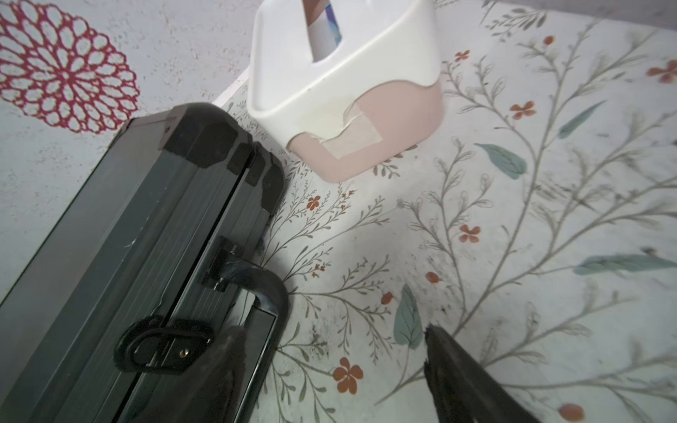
What's the remaining forward stroke to the latch seen at <153, 348>? Tell me briefly.
38 millimeters along the approach axis.

Which horizontal and vertical shift centers the end effector on the latch seen at <153, 348>? Tell me briefly.
Just 122 millimeters left and 61 millimeters down.

